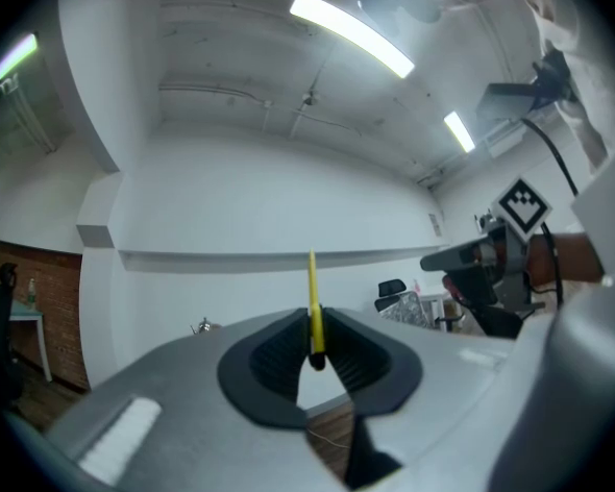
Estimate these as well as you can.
**Question:** Which of these two is further from the camera: the yellow knife at column 314, row 303, point column 201, row 276?
**Answer:** point column 201, row 276

**Question:** Relative to the camera, is point column 174, row 154 farther off than point column 422, row 125? True or false?
**Answer:** False.

**Question:** From where this photo was taken, how far away is point column 293, row 156, in meters? Number only.
**Answer:** 1.68

